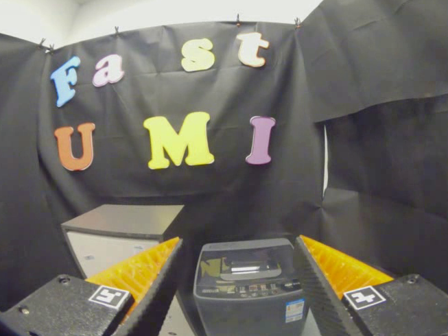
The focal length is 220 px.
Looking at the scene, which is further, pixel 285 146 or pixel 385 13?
pixel 285 146

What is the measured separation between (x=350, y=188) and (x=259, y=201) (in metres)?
0.525

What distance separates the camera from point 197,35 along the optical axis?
110.0 cm

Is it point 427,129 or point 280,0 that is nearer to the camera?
point 427,129

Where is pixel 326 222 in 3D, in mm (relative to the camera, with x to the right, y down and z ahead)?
(550, 350, 1077)

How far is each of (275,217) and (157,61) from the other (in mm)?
1269

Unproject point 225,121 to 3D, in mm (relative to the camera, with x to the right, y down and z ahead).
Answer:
(5, -286, 1154)

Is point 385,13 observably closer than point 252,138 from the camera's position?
Yes

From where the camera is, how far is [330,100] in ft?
2.920

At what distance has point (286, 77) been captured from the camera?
1115mm

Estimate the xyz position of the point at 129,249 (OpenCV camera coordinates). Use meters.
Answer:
(-0.276, 0.273, 0.557)

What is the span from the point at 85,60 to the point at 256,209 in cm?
159.7

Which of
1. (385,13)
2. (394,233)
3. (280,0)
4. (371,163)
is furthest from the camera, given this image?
(280,0)

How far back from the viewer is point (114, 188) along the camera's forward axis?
1.185 meters

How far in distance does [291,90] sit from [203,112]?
0.511 metres

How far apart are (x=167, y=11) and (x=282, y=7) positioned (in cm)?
77.8

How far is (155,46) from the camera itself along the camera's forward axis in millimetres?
1111

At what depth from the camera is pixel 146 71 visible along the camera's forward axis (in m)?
1.123

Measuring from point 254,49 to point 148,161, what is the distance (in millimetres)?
950

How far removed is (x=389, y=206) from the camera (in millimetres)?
663

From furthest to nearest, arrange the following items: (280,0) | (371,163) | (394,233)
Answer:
1. (280,0)
2. (371,163)
3. (394,233)

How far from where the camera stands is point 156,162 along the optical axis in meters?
1.160

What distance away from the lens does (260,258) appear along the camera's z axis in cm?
79.4
